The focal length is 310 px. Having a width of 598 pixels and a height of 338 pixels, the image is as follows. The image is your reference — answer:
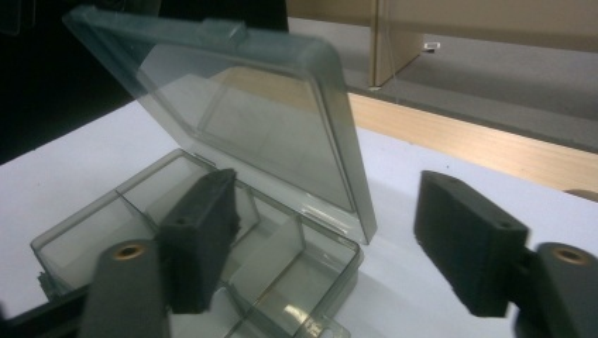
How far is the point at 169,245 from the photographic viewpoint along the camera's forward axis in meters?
0.068

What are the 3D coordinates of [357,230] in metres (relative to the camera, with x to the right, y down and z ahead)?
(0.035, 0.037, 0.184)

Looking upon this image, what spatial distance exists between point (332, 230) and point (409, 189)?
0.110 meters

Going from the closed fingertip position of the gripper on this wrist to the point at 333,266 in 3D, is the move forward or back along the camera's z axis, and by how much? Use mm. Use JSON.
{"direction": "forward", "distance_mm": 104}

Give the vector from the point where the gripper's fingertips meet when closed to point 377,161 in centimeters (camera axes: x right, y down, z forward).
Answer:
(6.8, -1.4, 18.7)

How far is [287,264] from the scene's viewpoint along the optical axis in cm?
21.8

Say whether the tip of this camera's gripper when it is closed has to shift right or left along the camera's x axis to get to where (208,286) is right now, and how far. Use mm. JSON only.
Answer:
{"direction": "left", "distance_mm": 31}

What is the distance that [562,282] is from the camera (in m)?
0.057

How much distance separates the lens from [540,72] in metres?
1.704

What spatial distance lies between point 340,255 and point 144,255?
0.145 meters

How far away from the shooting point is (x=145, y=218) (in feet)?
0.734

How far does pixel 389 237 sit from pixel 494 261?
165 millimetres

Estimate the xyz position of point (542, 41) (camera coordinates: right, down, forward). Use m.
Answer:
(0.965, -0.506, 1.206)

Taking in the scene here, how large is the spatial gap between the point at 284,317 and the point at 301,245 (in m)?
0.050

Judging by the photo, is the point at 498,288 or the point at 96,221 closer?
the point at 498,288

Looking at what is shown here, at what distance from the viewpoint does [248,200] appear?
0.774 feet

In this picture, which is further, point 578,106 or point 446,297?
point 578,106

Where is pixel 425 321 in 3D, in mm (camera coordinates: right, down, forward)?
(77, 93, 184)

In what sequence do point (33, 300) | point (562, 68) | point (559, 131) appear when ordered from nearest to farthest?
point (33, 300) → point (559, 131) → point (562, 68)

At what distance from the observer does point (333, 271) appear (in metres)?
0.216

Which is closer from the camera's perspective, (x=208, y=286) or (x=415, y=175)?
(x=208, y=286)

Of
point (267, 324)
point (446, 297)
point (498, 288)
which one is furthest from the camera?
point (446, 297)

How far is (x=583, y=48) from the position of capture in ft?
3.746

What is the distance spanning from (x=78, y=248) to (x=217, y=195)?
222 mm

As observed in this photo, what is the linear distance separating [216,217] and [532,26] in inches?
61.71

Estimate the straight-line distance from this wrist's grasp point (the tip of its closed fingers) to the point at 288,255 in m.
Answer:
0.117

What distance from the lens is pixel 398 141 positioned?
1.038 ft
